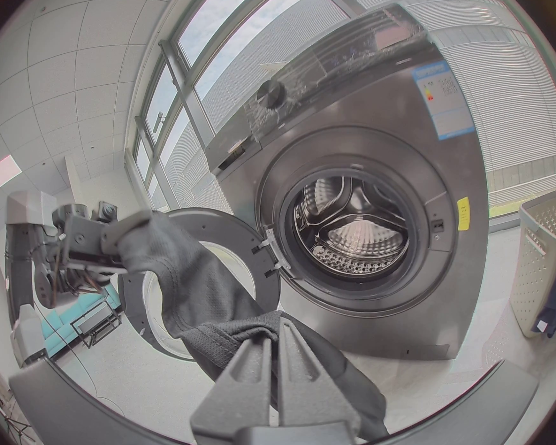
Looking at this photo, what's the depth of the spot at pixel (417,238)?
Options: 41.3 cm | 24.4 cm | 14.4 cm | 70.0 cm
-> 24.4 cm
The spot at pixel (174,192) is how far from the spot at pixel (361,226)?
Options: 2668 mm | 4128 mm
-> 2668 mm
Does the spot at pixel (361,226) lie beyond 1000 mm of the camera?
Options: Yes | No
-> No
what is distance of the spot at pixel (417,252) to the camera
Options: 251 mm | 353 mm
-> 251 mm
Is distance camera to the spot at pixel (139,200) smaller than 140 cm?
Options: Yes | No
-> No
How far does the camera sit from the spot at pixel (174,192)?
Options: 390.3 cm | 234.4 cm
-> 234.4 cm
